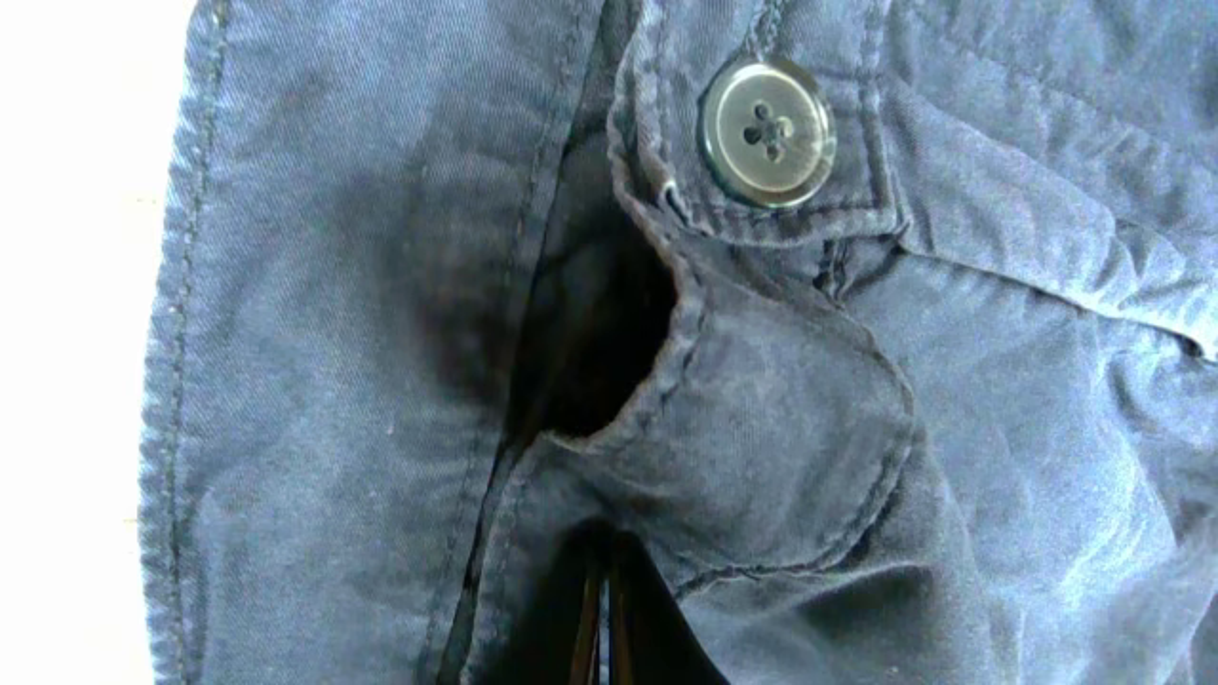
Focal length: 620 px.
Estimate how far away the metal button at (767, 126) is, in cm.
7.7
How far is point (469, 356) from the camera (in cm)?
7.7
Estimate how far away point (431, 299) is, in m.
0.074
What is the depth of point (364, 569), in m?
0.078
